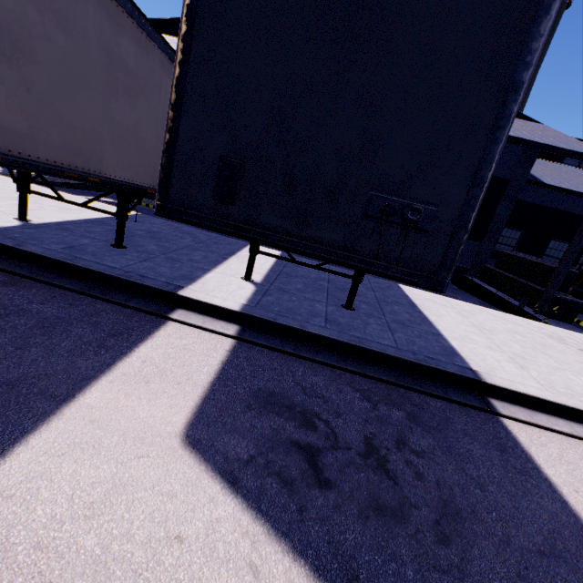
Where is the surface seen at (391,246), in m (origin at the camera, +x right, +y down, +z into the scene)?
(0.82, -0.37, 2.38)

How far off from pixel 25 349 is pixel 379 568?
388cm

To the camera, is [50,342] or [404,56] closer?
[404,56]

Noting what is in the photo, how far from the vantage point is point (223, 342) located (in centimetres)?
421

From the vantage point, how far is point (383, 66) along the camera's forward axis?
83.6 inches

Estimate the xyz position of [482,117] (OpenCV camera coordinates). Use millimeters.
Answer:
(1390, -1264, 2123)

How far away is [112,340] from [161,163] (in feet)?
7.75

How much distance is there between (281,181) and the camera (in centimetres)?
237

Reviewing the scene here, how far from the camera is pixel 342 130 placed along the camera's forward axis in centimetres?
224

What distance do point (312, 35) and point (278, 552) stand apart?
3646 millimetres

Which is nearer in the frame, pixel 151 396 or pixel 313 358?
pixel 151 396

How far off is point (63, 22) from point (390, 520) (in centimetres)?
652

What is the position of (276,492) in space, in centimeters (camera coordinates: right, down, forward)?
(-12, 162, 236)

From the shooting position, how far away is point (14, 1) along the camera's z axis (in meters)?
3.12

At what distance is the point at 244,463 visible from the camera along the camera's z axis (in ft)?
8.29

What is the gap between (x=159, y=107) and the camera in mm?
5867

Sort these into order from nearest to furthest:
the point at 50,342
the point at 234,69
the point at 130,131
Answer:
the point at 234,69 < the point at 50,342 < the point at 130,131

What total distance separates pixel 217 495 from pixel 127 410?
1183mm

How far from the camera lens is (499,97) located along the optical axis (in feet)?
6.84

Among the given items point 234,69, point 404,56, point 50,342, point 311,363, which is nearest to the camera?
point 404,56

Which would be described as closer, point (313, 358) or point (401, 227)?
point (401, 227)

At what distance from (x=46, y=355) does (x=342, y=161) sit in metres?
3.59

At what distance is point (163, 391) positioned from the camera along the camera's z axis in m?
3.07
